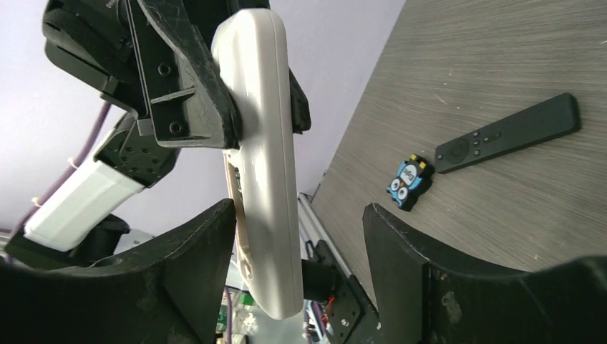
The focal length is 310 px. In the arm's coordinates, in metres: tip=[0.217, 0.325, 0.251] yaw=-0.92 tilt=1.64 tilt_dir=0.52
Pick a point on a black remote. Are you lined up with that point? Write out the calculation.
Black remote: at (545, 122)
Spot straight below the gripper: (298, 208)
Gap right in the picture ≈ 0.071 m
Gap up in the picture ≈ 0.142 m
Picture right, in the arm's axes = (cos(yaw), sin(yaw)) = (cos(-0.92), sin(-0.92)) = (0.606, -0.796)
Picture up, in the arm's axes = (-sin(yaw), cos(yaw)) = (0.796, 0.606)
Move = gap right × picture right + gap up × picture up = 0.071 × (0.606, -0.796) + 0.142 × (0.796, 0.606) = (0.156, 0.030) m
New position = tip + move = (0.217, 0.325) + (0.156, 0.030) = (0.373, 0.355) m
Length of the move = √(0.156² + 0.030²) = 0.159 m
Lined up (within 0.02 m)? 0.159 ≥ 0.02, so no
